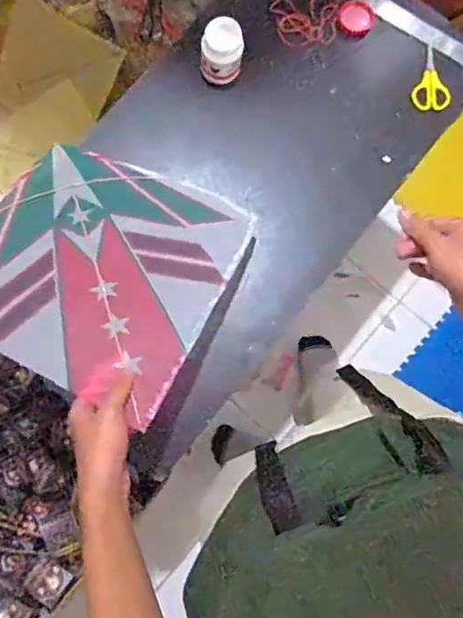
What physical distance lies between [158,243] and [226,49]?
0.293 meters

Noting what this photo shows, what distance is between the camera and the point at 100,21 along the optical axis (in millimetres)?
1312

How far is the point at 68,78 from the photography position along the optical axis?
149.3 cm

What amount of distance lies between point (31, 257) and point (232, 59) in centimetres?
39.0

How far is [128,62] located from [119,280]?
0.924m

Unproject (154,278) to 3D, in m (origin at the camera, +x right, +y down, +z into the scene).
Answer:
(-0.096, -0.038, 0.688)

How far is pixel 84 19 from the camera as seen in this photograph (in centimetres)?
132.8

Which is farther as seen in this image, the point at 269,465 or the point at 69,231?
the point at 69,231

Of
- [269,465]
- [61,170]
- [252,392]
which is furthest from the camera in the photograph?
[252,392]

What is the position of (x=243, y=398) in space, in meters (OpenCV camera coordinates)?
(0.029, 0.226, 1.434)

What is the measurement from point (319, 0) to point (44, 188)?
51.0 cm

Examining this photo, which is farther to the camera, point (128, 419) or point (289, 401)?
point (289, 401)

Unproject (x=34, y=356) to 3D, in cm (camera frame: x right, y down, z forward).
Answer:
(-22.2, 5.3, 62.0)

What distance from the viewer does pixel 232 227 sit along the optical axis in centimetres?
73.6

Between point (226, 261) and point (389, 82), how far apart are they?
395mm

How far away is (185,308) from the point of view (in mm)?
667

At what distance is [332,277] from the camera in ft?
5.217

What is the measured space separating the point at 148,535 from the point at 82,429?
95.1cm

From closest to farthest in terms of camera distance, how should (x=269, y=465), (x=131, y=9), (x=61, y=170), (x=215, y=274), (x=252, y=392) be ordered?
1. (x=269, y=465)
2. (x=215, y=274)
3. (x=61, y=170)
4. (x=131, y=9)
5. (x=252, y=392)

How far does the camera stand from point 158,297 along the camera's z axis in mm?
676

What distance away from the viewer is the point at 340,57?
0.847m

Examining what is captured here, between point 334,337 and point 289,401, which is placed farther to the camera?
point 334,337

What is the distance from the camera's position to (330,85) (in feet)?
2.774
